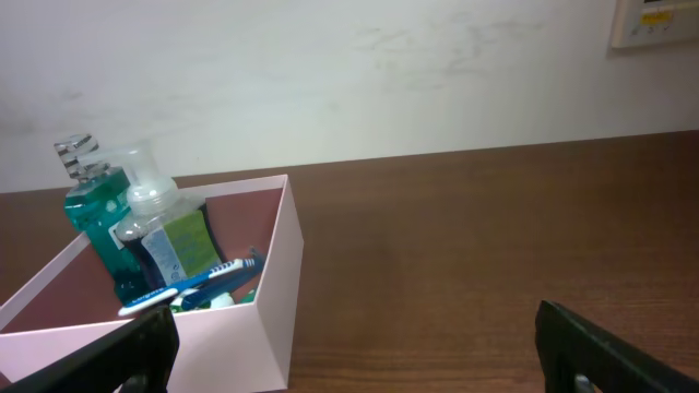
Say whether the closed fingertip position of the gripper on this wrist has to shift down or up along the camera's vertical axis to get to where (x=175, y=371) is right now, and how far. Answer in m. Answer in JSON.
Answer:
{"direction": "down", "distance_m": 0.089}

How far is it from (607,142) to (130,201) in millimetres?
659

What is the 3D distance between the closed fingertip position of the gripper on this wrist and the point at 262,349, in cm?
17.3

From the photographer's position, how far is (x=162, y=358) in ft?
0.29

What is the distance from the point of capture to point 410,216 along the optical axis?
45.0 centimetres

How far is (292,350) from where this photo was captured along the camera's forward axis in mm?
296

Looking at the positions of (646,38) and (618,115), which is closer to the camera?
(646,38)

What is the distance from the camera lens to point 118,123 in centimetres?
64.3

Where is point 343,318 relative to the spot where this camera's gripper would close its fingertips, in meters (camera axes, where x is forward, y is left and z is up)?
(0.225, 0.002, -0.076)

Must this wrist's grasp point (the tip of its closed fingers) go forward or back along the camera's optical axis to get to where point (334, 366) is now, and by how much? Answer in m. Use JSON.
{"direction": "forward", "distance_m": 0.184}

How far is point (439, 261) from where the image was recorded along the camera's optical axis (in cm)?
36.9

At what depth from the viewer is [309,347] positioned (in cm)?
29.7

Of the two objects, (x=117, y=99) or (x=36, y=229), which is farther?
(x=117, y=99)

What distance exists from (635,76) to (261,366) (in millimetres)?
616

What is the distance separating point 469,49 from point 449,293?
36.7 cm

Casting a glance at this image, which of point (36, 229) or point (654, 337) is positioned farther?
point (36, 229)

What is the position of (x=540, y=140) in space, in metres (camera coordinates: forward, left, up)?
(0.573, -0.315, 0.090)

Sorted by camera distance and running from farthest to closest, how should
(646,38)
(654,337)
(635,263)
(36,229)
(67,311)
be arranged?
(36,229), (646,38), (635,263), (67,311), (654,337)

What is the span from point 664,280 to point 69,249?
0.53 m

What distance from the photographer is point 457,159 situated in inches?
22.54

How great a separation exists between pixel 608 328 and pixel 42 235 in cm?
72.1

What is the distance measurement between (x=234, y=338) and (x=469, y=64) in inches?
19.12

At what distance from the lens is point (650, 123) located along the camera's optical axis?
0.54 metres

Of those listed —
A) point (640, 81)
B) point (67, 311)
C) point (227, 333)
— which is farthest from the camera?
point (640, 81)

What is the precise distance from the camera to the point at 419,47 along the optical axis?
523mm

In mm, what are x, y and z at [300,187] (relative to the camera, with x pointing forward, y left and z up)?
(566, 72, 13)

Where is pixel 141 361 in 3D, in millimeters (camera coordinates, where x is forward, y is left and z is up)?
(80, 47, -38)
